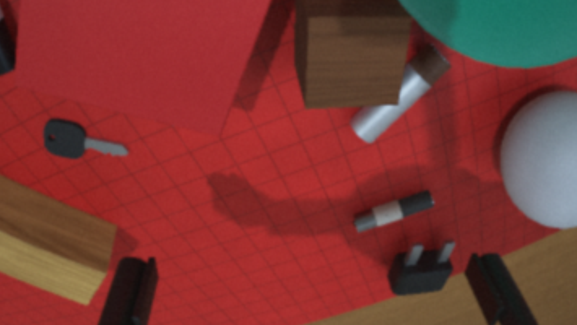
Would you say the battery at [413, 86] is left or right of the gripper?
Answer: right
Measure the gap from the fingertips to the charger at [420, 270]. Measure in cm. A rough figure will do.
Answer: about 14 cm
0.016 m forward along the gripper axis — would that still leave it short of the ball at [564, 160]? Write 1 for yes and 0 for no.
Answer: 1
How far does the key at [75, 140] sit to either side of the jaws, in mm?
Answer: 106 mm left
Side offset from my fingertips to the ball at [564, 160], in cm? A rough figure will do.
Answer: 11 cm right
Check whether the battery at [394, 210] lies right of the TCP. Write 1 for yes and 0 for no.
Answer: 1
